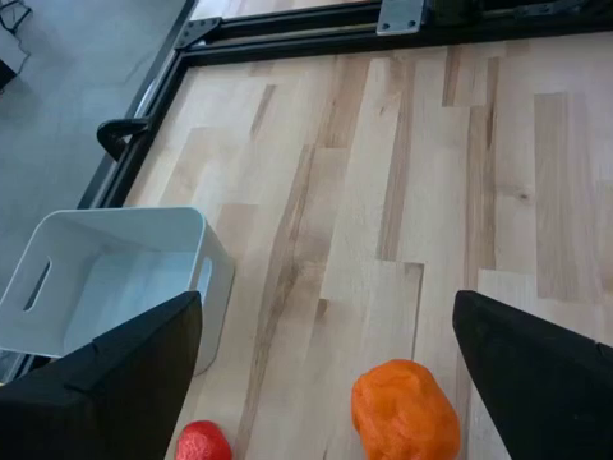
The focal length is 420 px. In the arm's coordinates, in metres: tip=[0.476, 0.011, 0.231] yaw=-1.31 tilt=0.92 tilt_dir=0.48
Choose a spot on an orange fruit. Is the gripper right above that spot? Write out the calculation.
Orange fruit: pixel (404, 409)
Going straight down, the gripper lands at: (392, 406)
Offset right in the picture ≈ 0.007 m
Offset up in the picture ≈ -0.002 m
Picture right, in the arm's axes = (cos(yaw), sin(yaw)) = (cos(-1.31), sin(-1.31)) = (0.258, -0.966)
Picture up, in the arm's axes = (-sin(yaw), cos(yaw)) = (0.966, 0.258)
Move = offset right × picture right + offset up × picture up = 0.007 × (0.258, -0.966) + (-0.002) × (0.966, 0.258) = (0.000, -0.007) m
New position = tip + move = (0.476, 0.011) + (0.000, -0.007) = (0.476, 0.004) m
Distance to move = √(0.000² + (-0.007)²) = 0.007 m
Lined up (within 0.02 m)? 0.007 < 0.02, so yes
